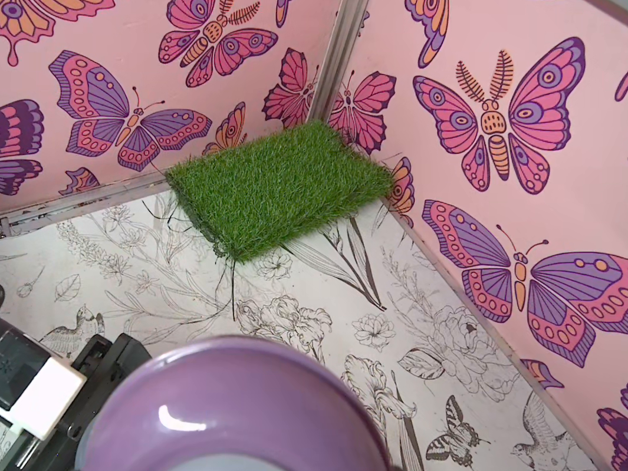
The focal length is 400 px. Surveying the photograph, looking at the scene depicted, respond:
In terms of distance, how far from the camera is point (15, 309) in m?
0.478

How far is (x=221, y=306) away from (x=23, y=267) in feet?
0.986

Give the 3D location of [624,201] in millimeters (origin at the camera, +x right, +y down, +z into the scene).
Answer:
(340, -31, 537)

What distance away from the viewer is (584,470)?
585 mm

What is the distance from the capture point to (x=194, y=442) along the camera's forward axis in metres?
0.066

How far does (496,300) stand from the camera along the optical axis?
69.4 cm

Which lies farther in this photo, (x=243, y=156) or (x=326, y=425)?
(x=243, y=156)

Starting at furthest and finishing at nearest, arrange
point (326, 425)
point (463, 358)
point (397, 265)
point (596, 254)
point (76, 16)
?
point (397, 265)
point (463, 358)
point (596, 254)
point (76, 16)
point (326, 425)

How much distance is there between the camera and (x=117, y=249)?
0.576 metres

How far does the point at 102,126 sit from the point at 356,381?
54.2 cm

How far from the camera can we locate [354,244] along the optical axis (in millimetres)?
709

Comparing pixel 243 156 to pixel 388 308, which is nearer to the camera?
pixel 388 308

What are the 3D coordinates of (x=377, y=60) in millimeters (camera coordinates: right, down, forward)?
(98, -281, 753)

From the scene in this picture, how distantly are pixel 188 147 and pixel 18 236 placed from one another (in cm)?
34.1

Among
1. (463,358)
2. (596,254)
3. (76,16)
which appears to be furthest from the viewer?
(463,358)

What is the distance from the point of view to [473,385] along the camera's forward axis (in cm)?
61.2

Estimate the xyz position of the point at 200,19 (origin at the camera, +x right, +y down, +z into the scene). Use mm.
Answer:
(-174, -300, 597)

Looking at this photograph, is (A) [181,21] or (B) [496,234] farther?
(B) [496,234]

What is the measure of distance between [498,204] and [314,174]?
0.278 m

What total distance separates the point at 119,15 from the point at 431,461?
68.6 centimetres

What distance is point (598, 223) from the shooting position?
56.1cm

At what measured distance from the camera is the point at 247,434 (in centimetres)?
6.8

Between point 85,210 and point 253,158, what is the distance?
30.3 centimetres
